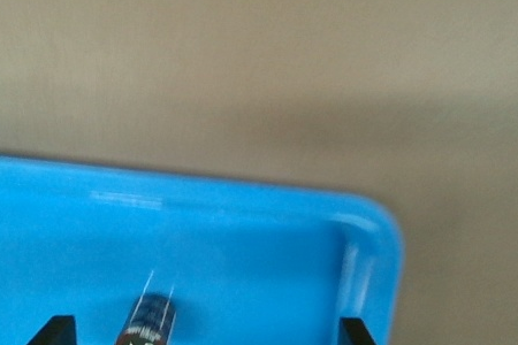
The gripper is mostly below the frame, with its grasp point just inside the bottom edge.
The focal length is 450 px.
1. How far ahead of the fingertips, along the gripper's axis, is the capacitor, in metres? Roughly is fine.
0.08 meters.
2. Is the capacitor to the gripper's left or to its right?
Left.
